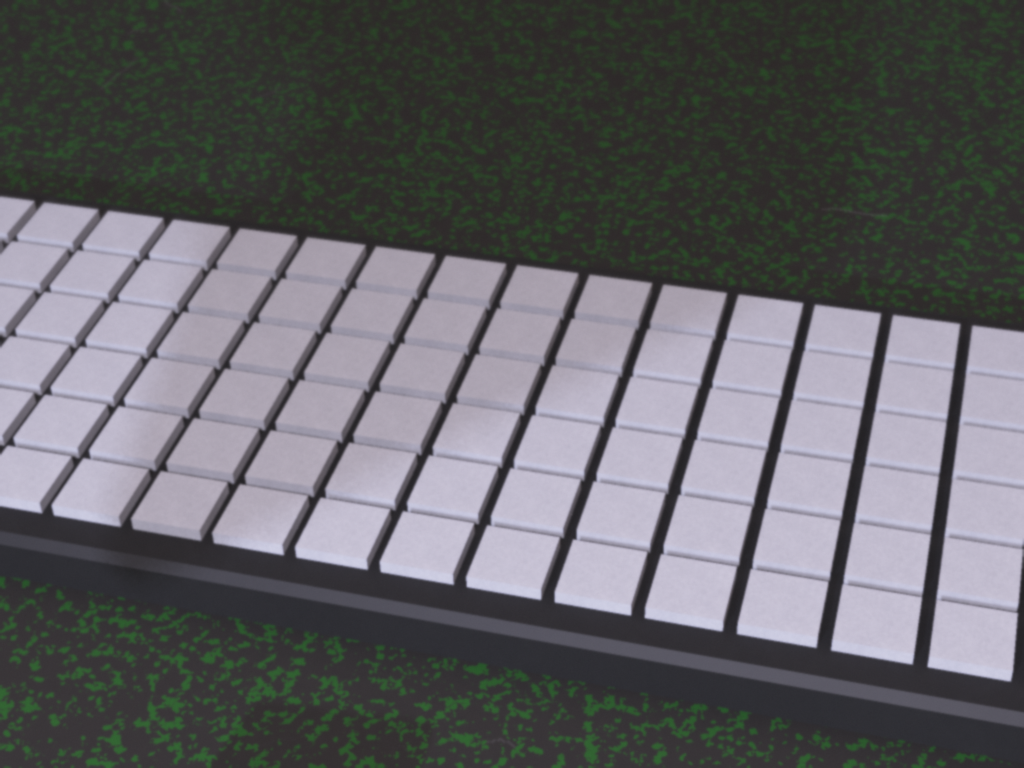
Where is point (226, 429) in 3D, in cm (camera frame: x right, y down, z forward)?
(-6.6, 1.0, 42.5)

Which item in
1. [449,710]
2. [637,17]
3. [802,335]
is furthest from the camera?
[637,17]

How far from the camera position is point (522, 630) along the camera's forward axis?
379 millimetres

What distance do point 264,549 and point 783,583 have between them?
4.34 inches

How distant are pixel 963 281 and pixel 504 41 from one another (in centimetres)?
18.5

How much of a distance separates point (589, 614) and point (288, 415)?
92mm

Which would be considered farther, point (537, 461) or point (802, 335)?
point (802, 335)

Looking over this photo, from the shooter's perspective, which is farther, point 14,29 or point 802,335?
point 14,29

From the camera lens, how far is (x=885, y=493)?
0.40 metres

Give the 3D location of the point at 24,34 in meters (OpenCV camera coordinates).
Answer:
(-0.162, -0.116, 0.615)

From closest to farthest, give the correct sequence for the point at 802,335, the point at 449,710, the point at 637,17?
the point at 449,710, the point at 802,335, the point at 637,17

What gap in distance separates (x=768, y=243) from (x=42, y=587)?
21.6 cm

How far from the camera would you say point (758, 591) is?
0.38 metres

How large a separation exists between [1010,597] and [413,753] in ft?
0.41

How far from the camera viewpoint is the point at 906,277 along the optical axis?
19.40 inches

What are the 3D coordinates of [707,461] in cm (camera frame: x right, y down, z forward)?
(4.3, 1.7, 41.2)

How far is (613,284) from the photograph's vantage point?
0.47 meters

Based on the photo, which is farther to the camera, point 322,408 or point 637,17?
point 637,17

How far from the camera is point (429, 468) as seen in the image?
0.41 meters

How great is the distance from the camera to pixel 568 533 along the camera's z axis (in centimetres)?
39.9

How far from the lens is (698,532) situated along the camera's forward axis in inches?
15.51

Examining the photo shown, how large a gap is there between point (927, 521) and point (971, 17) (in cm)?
26.5

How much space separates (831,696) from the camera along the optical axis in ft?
1.20
